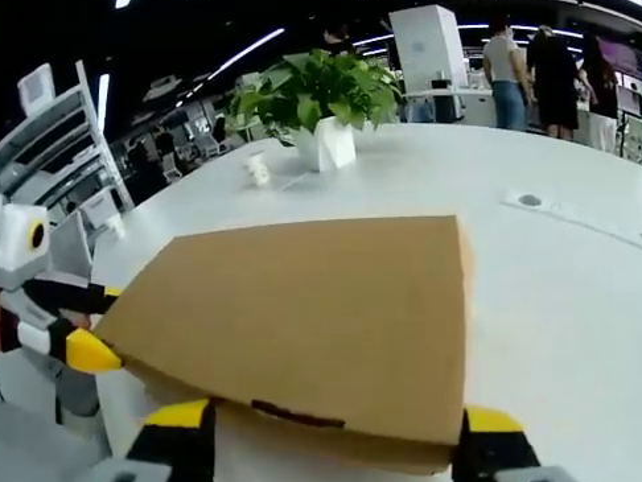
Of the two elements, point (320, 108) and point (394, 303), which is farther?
point (320, 108)

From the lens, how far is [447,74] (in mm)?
4138

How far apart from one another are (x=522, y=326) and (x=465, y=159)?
1.537 ft

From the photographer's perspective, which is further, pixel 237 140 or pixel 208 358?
pixel 237 140

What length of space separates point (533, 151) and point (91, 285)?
2.923 feet

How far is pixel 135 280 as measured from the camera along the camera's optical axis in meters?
0.220

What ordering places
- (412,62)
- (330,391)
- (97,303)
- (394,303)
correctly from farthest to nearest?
1. (412,62)
2. (97,303)
3. (394,303)
4. (330,391)

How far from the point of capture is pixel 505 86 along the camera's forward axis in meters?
1.820

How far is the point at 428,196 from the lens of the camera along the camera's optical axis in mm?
422

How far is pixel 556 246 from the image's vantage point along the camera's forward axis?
0.246m

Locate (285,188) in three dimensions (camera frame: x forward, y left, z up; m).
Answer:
(0.632, 0.080, 0.123)

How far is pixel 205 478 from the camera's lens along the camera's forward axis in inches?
2.37

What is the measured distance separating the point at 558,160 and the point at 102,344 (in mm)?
837

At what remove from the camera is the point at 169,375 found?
11.6 cm

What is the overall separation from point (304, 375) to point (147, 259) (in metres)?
0.585

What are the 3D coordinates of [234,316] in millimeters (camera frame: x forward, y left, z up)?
(142, 47, -40)

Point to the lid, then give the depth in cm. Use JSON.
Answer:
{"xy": [307, 309], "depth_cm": 13.2}

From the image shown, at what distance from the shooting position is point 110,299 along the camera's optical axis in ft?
0.735
